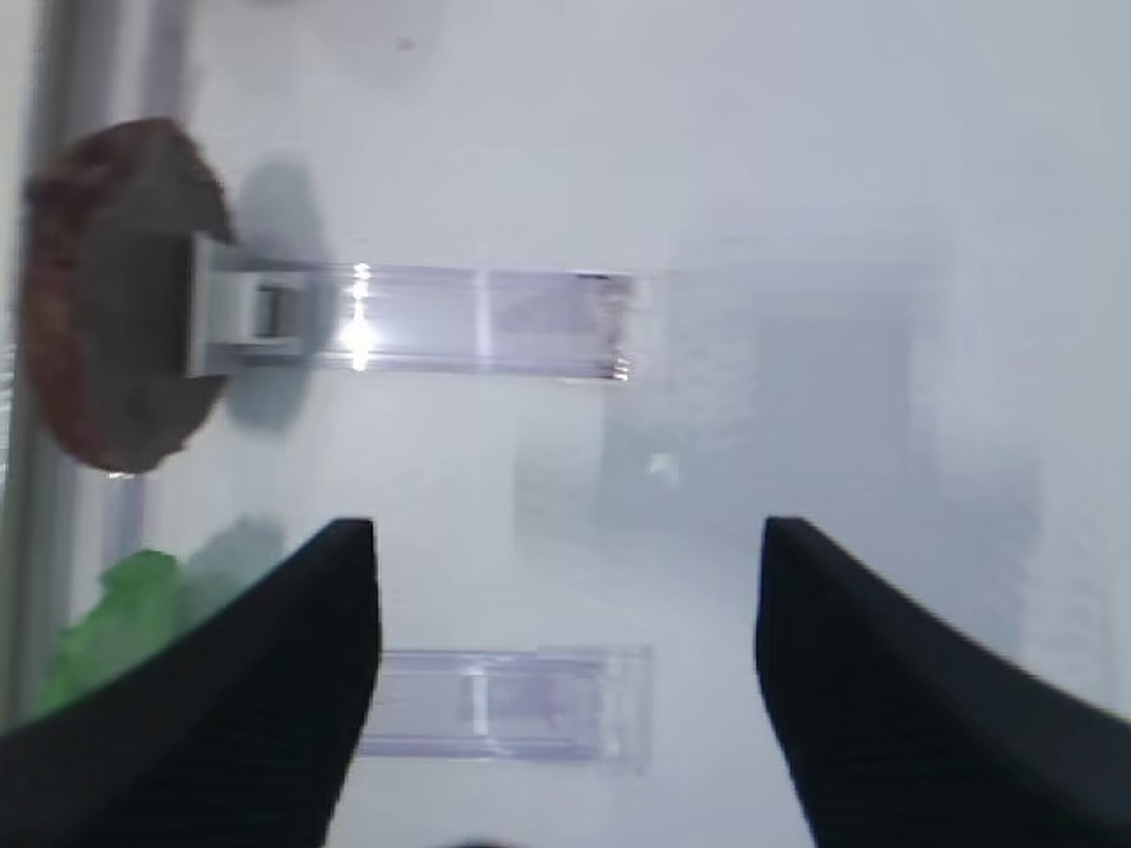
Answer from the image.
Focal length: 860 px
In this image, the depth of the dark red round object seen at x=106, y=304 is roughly 19.5 cm.
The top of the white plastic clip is 4.9 cm above the tabletop.
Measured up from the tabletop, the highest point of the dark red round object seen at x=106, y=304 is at 9.7 cm.
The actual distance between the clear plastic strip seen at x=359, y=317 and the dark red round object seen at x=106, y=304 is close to 9.1 cm.
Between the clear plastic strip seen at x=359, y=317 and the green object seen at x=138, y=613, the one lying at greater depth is the clear plastic strip.
